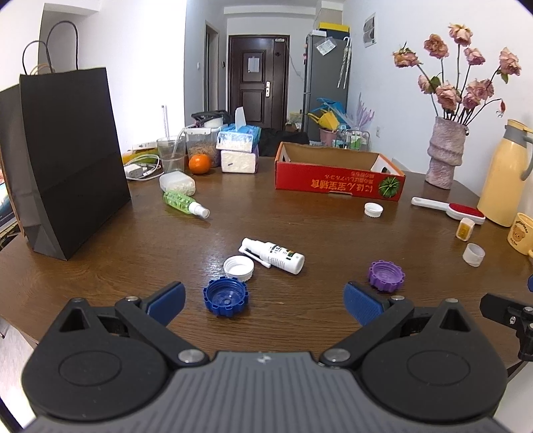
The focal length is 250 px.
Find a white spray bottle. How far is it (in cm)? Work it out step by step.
Pixel: (267, 253)
Opposite edges: (267, 267), (275, 244)
Size in the image = √((275 − 267)² + (267 − 244)²) = 24 px
Actual size ≈ 3.6 cm
Depth = focal length × actual size ÷ size in the image = 250 × 3.6 ÷ 24 = 37.5 cm
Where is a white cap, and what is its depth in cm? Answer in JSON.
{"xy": [195, 208], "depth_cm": 46.0}
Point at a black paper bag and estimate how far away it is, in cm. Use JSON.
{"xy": [60, 151], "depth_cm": 30.2}
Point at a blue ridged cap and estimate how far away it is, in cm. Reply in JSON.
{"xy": [225, 295], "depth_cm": 30.1}
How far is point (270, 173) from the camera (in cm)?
70.1
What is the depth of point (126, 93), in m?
2.449
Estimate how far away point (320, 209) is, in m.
0.520
